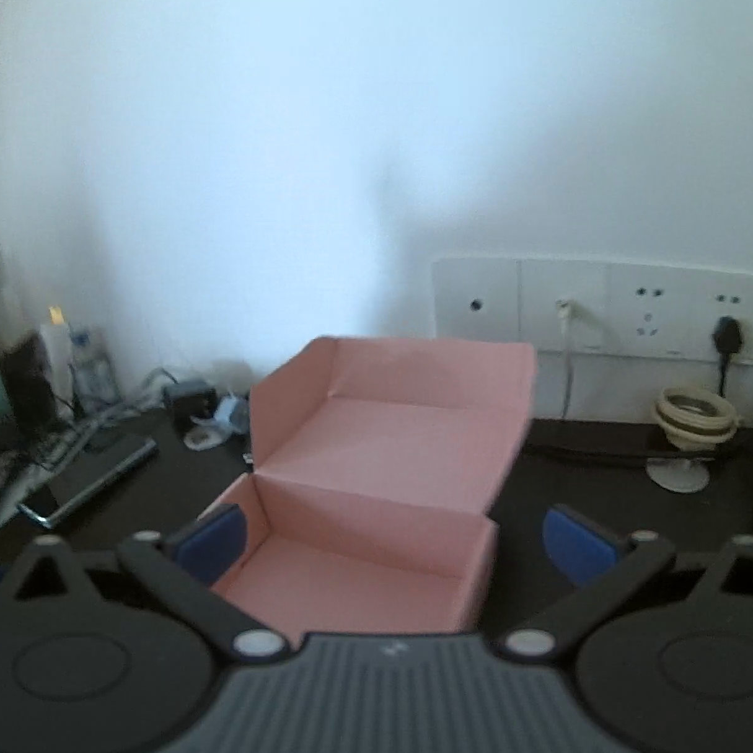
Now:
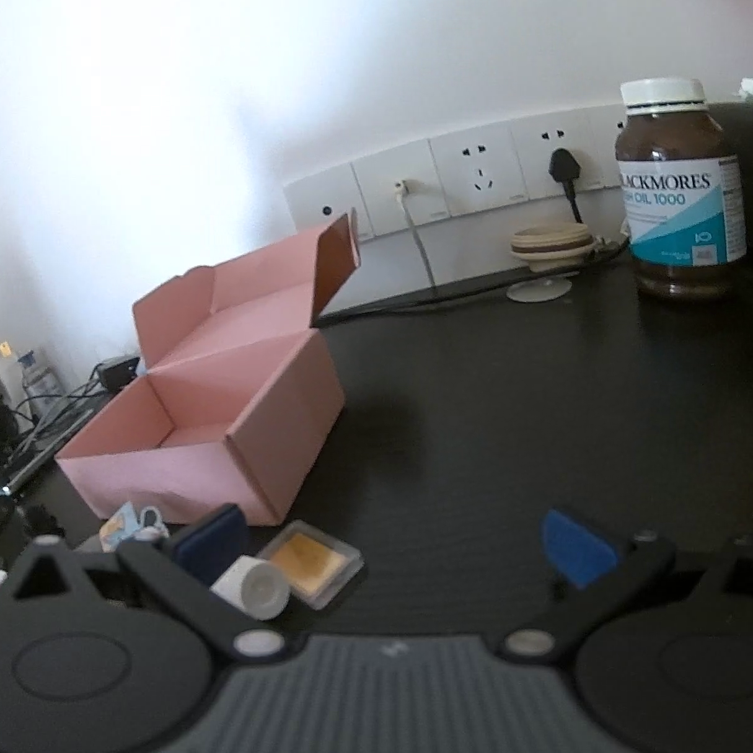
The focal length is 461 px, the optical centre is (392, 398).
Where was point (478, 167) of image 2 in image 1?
[648, 311]
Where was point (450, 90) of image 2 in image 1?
[646, 217]
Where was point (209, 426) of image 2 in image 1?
[314, 549]
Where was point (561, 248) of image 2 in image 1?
[707, 433]
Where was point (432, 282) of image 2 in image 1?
[564, 415]
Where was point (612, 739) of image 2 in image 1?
on the gripper
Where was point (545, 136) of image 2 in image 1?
[720, 298]
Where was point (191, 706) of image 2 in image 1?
on the gripper
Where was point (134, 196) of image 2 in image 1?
[248, 208]
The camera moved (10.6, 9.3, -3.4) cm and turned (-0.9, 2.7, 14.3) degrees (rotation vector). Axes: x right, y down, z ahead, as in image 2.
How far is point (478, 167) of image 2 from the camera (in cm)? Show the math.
In image 1: (648, 311)
Lens distortion: too large to triangulate
Depth by eye ≈ 42.3 cm
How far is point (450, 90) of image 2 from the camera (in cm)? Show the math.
In image 1: (646, 217)
Lens distortion: too large to triangulate
Depth by eye ≈ 39.0 cm
